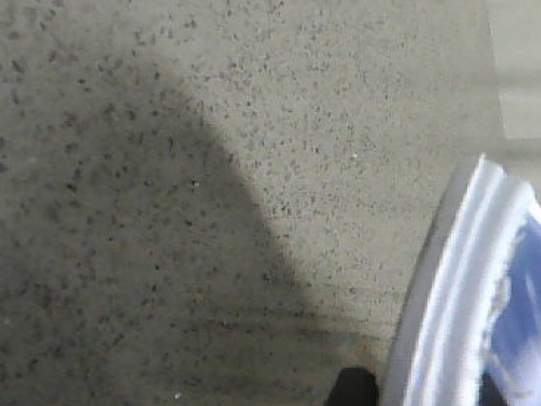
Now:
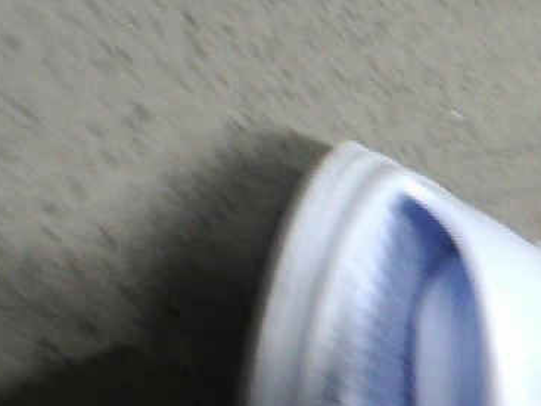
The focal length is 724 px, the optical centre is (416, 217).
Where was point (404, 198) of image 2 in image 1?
moved
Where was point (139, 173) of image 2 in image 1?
[180, 51]
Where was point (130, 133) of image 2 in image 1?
[183, 27]
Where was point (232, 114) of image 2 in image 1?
[232, 54]
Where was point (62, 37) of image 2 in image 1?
out of view
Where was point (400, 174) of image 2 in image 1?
moved
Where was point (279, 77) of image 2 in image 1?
[262, 51]
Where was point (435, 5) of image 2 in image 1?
[358, 73]
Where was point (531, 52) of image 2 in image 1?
[410, 148]
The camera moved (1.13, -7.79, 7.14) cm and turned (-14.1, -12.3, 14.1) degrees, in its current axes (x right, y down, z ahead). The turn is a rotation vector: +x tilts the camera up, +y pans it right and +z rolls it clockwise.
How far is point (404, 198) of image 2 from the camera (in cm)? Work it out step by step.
In image 1: it moved, so can't triangulate
Depth ≈ 15.1 cm
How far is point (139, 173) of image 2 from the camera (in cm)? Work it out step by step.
In image 1: (180, 51)
Lens distortion: small
With the camera's turn undone = (180, 51) rotated by (14.1, 12.3, -14.1) degrees = (275, -88)
Parallax in y = -88 - 173 = -261 px
Pixels from centre = -88 - 217 = -305 px
Depth = (focal length · move down - pixels from centre · move ahead) / parallax = (724 · (-7.79) - (-305) · 7.14) / (-261) = (-5639.96 - (-2177.7)) / (-261) = -3462.26 / (-261) = 13.3 cm
